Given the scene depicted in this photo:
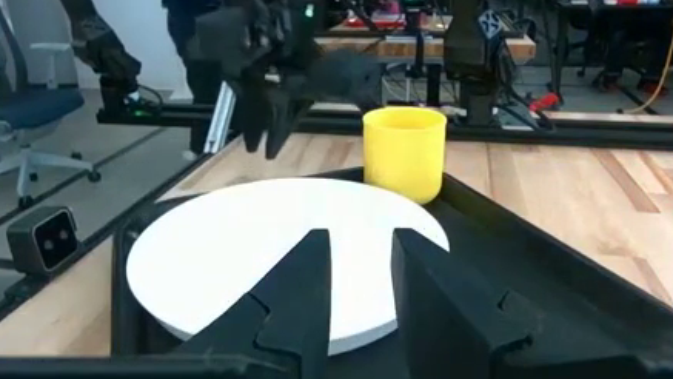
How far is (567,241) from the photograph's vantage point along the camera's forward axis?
471mm

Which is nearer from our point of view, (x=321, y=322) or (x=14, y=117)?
(x=321, y=322)

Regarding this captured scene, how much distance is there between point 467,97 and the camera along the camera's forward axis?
72.3 centimetres

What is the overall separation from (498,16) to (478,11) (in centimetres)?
5.2

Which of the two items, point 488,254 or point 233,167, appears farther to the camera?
point 233,167

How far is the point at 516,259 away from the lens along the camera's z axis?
0.432 m

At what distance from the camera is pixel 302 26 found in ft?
1.328

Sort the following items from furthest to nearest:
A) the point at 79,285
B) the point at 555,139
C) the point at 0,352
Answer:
the point at 555,139 > the point at 79,285 > the point at 0,352

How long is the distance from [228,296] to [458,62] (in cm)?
46.4

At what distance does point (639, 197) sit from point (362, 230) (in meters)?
0.320

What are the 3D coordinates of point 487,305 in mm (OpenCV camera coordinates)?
(21, 16, 72)

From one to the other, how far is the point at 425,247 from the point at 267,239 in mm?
376

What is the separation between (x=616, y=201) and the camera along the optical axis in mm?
547

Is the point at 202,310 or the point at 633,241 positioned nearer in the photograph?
the point at 202,310

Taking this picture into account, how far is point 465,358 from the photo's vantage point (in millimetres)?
71

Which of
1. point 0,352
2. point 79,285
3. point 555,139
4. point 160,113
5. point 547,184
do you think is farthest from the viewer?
point 160,113

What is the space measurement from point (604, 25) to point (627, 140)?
3403 millimetres

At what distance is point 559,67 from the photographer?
384.0cm

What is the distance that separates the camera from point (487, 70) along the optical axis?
0.674 meters

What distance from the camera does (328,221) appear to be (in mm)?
491

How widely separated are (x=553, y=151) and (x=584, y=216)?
19.5cm

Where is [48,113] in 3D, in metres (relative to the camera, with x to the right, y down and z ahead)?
(-1.489, -0.395, 2.527)

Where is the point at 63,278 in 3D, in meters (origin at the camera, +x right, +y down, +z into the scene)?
(-0.232, 0.075, 0.421)
